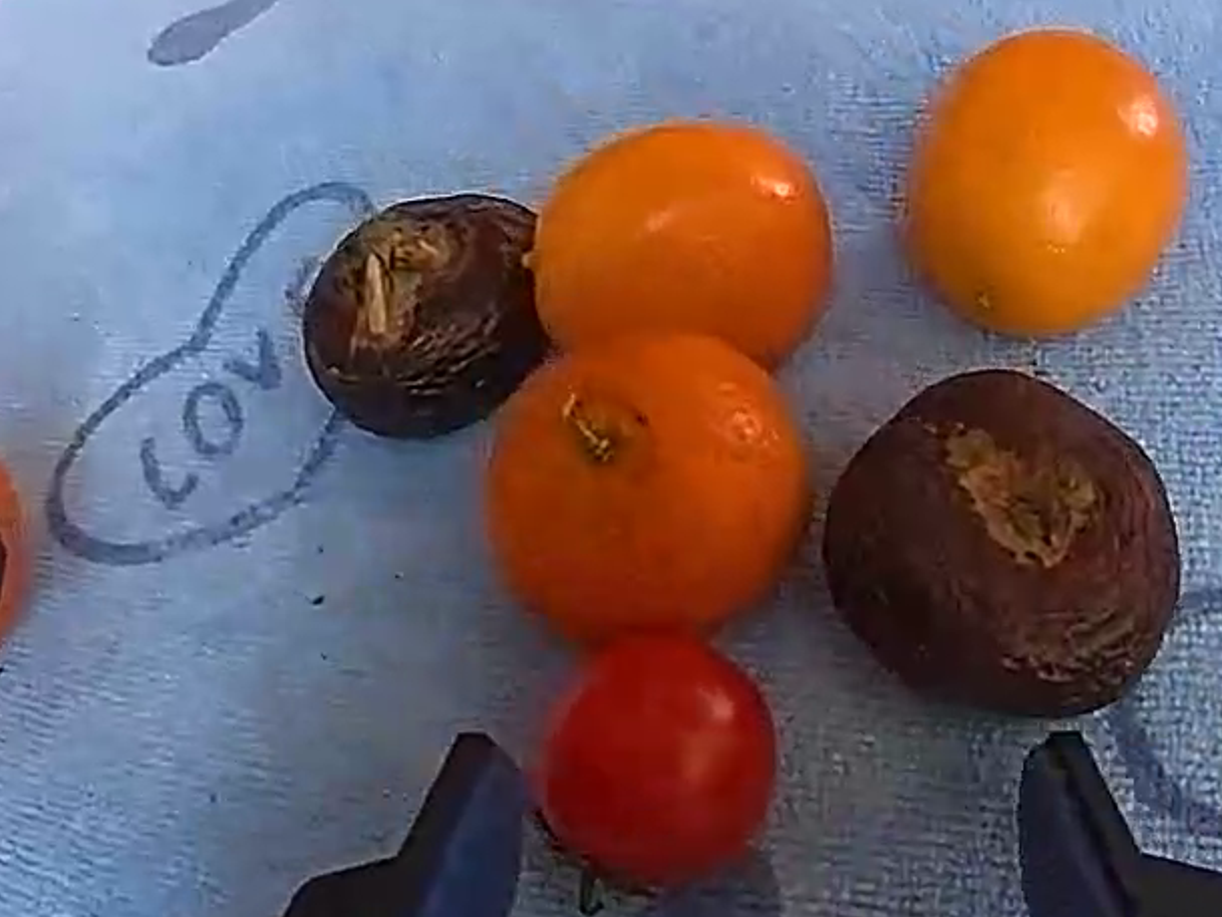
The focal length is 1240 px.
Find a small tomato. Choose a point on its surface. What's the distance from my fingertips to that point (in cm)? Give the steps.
Where the fingertips would meet: at (768, 795), depth: about 12.9 cm
Small tomato: at (659, 759), depth: about 12.3 cm
Forward = object depth - fingertip depth = 12.3 - 12.9 = -0.6 cm
Right of the fingertips: about -1.1 cm
Down from the fingertips: about -0.6 cm
Total distance = sqrt(forward^2 + right^2 + down^2) = sqrt((-0.6)^2 + (-1.1)^2 + (-0.6)^2) = 1.4 cm
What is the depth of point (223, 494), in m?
0.181
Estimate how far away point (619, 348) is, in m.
0.141
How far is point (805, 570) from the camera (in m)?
0.154
